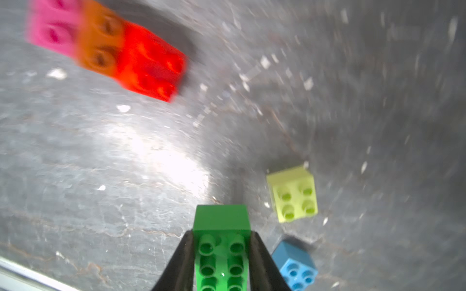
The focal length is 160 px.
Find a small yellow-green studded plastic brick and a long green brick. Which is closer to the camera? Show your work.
Small yellow-green studded plastic brick: at (292, 186), depth ≈ 12.5 cm
Long green brick: at (222, 226), depth ≈ 8.8 cm
Compare the depths: 8.8 < 12.5
Closer to the camera: long green brick
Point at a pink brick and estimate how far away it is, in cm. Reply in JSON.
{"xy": [54, 20], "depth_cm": 8.6}
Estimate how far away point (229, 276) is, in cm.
9.5
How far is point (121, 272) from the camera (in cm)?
17.1
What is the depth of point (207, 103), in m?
0.127
